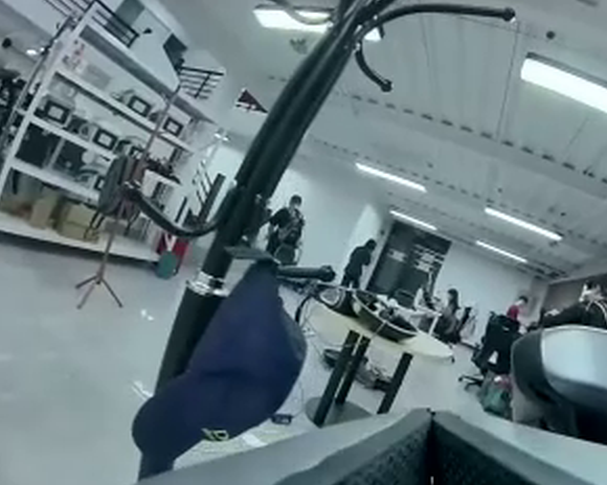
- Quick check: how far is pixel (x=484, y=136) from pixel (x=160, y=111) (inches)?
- about 135.5 inches
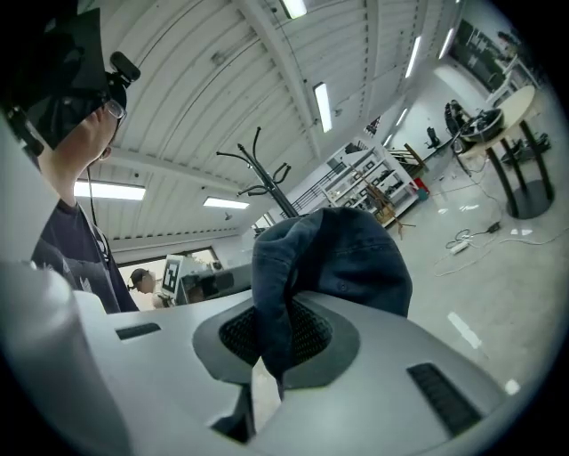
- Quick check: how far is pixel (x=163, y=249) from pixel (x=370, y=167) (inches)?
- about 219.5 inches
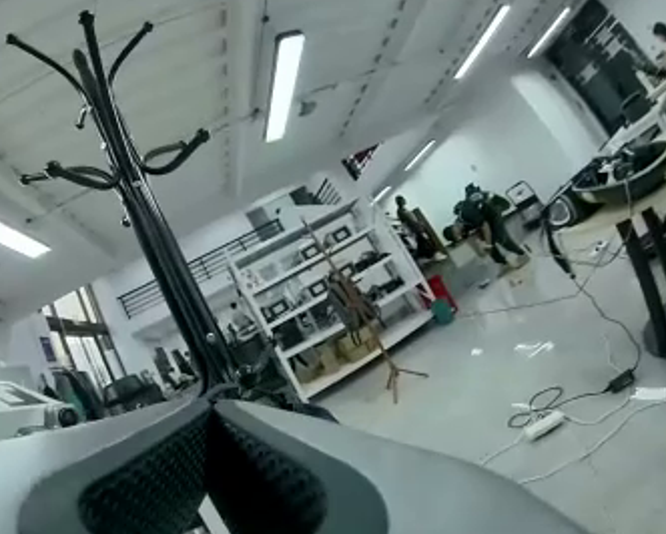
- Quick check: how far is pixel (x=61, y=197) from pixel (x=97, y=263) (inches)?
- about 62.5 inches
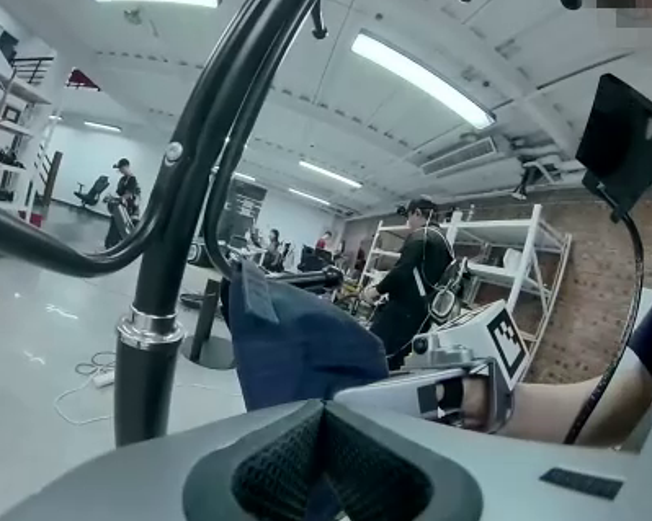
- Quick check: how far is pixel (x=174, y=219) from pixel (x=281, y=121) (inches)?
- about 160.2 inches
